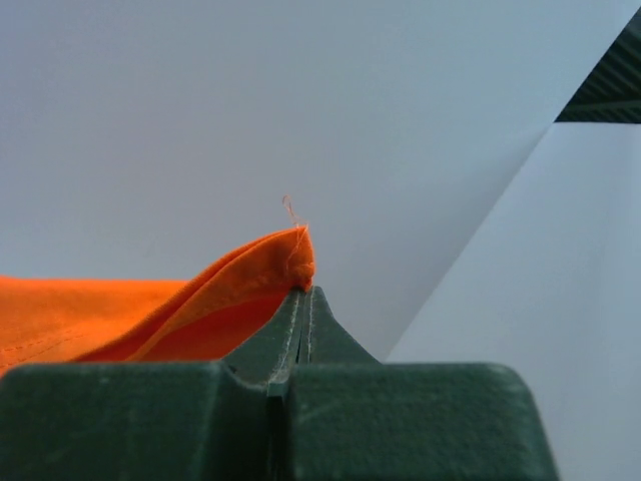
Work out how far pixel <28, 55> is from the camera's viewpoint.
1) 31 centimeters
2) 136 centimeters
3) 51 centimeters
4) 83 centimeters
3
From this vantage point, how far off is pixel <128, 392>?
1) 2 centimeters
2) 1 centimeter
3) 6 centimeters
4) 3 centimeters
4
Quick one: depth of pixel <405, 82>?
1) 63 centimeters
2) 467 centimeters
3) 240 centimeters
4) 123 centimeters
1
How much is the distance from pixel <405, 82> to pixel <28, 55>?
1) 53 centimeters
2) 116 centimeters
1
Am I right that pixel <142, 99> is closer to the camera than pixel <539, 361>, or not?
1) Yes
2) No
1
